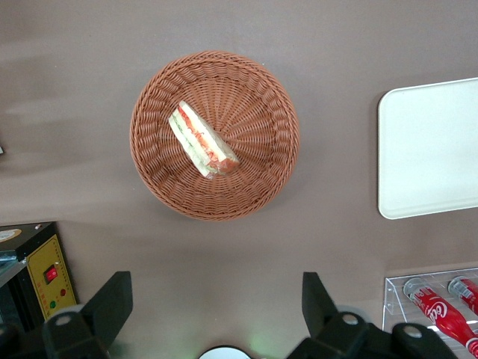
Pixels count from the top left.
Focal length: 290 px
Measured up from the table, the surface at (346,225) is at 0.0cm.
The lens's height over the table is 55.9cm.
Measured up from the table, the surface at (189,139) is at 8.3cm.
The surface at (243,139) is 1.6cm above the table.
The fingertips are 41.7cm off the table.
